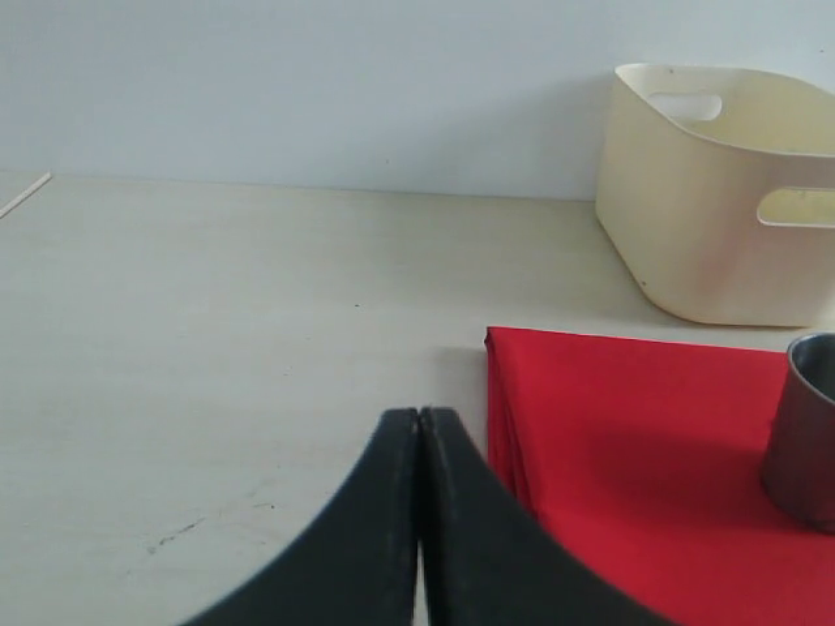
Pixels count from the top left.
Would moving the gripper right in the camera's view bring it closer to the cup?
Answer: yes
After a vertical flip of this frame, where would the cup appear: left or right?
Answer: right
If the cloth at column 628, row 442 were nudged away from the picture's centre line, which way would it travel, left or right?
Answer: right
